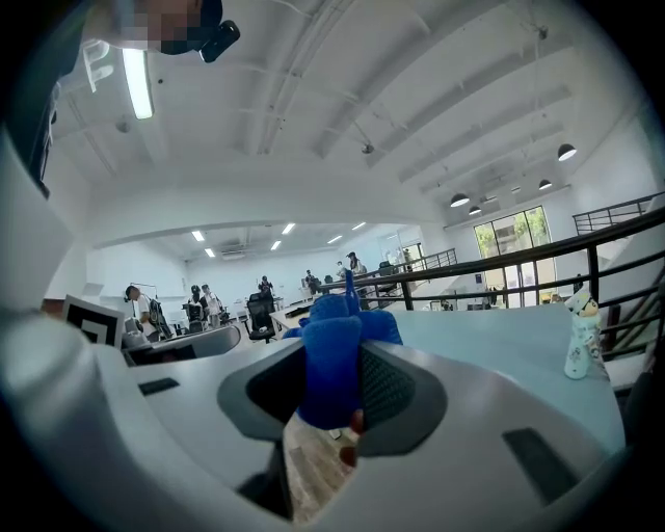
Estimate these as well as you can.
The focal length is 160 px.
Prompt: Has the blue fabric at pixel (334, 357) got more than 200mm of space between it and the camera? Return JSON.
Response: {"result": false}

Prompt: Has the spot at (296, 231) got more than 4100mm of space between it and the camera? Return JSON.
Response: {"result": true}

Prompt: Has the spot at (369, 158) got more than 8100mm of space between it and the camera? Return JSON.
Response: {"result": false}

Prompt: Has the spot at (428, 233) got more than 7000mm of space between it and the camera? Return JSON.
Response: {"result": false}

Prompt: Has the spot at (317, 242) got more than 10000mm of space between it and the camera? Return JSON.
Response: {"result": false}

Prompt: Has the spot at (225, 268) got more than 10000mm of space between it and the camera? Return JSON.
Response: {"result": false}

